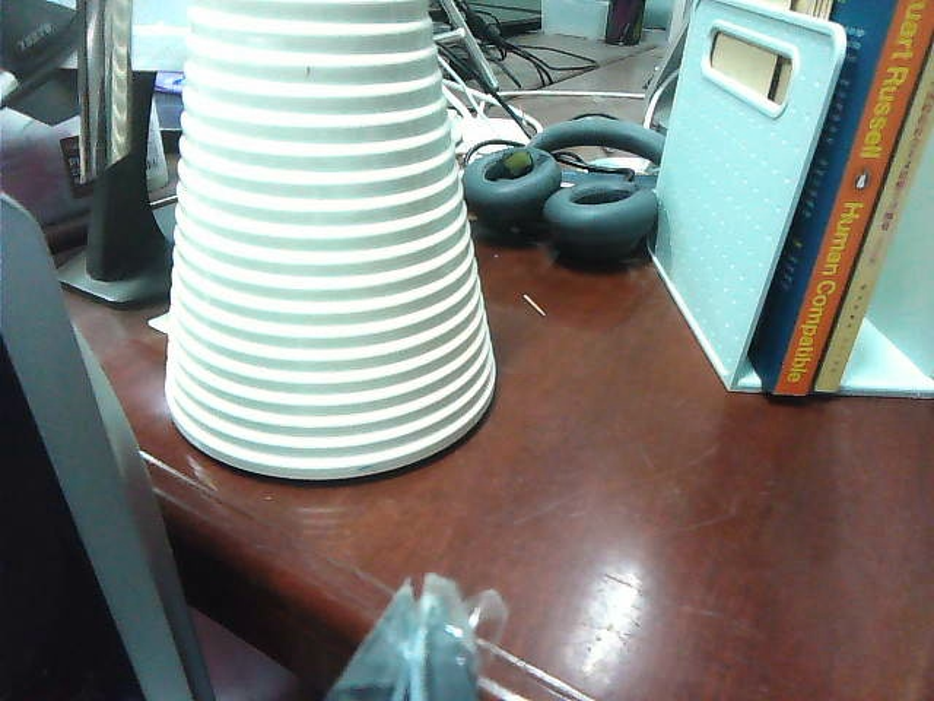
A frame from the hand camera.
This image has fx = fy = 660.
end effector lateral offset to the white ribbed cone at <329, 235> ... Left 5.2cm
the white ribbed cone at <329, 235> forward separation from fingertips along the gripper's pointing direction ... 18.8cm
